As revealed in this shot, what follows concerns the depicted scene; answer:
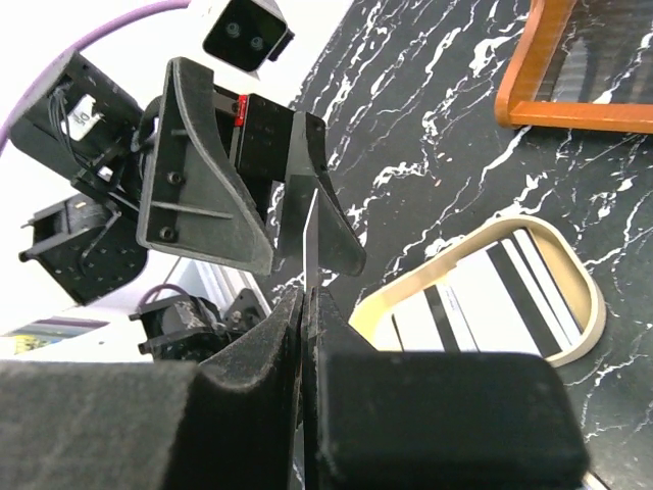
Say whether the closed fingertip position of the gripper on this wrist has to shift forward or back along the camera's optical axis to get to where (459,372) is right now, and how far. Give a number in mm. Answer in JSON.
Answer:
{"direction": "back", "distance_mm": 116}

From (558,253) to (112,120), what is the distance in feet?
0.989

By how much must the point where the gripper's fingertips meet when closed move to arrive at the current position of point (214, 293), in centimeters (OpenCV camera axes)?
(-16.1, 5.0, 45.3)

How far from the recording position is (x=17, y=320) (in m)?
0.291

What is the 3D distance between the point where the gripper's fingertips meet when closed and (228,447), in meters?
0.100

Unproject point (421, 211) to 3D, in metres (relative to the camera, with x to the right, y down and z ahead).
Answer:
(0.090, -0.035, 0.382)

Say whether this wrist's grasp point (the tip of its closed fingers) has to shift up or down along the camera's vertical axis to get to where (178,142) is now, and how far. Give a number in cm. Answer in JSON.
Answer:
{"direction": "up", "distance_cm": 7.2}

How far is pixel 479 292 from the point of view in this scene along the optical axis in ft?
0.951

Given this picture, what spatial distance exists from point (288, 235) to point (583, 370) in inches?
8.39

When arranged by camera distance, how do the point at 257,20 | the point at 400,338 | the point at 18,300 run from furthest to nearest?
the point at 400,338, the point at 18,300, the point at 257,20

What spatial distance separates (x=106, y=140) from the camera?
25.5 cm

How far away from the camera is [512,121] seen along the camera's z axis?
316mm

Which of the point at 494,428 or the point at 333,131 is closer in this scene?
the point at 494,428

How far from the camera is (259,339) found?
0.092 metres

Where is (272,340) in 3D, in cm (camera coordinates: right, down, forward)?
(-1.2, 2.1, 9.1)

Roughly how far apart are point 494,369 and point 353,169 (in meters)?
0.442

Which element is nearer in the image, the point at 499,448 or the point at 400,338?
the point at 499,448

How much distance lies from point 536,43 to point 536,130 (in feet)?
0.215

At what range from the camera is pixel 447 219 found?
362 millimetres

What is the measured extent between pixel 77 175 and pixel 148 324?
17.8 centimetres

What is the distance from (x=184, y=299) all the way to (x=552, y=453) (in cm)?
42.8

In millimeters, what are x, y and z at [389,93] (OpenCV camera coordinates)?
(71, -177, 455)

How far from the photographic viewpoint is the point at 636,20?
0.966ft

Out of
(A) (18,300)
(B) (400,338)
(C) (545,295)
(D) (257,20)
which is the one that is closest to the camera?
(D) (257,20)

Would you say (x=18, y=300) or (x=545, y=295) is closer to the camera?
(x=545, y=295)

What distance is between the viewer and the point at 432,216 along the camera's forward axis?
0.373 meters

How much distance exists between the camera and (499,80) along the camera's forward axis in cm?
36.1
